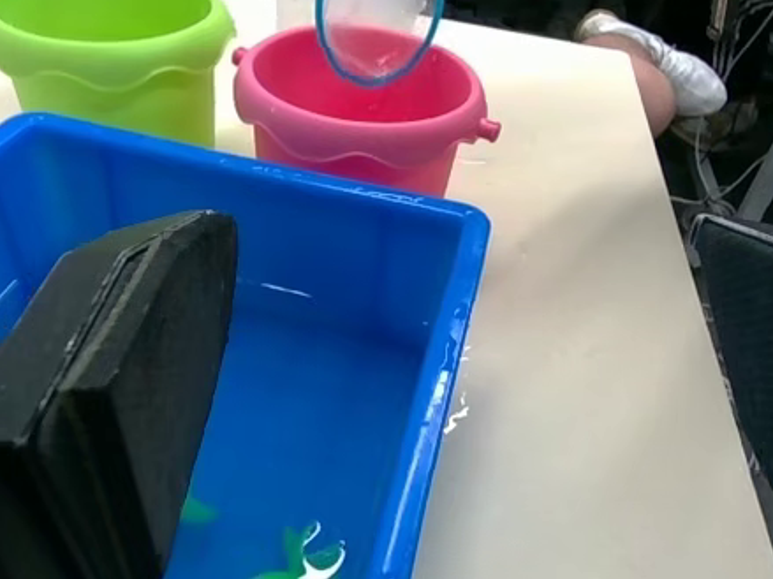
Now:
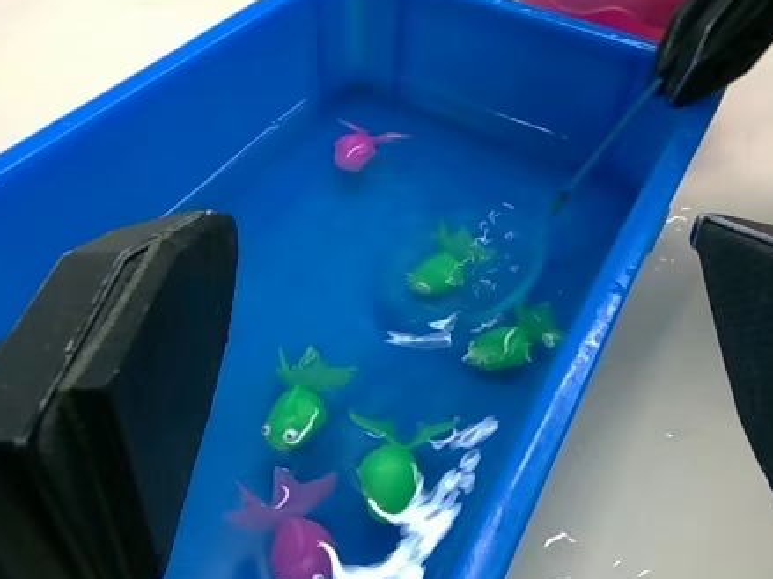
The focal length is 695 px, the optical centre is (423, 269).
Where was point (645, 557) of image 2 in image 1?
out of view
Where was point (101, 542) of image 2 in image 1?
on the gripper
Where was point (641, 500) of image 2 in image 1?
out of view
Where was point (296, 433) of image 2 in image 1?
out of view
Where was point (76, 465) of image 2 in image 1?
on the gripper
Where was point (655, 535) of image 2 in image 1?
out of view
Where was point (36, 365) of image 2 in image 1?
on the gripper
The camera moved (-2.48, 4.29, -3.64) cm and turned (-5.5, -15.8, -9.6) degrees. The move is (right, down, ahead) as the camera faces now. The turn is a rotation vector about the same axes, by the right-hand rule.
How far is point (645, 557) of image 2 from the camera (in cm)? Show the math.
Match in image 1: out of view, so can't triangulate
Depth ≈ 21.0 cm
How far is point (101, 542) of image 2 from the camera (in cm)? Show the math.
Match in image 1: it moves with the camera, so can't triangulate
Depth ≈ 6.2 cm
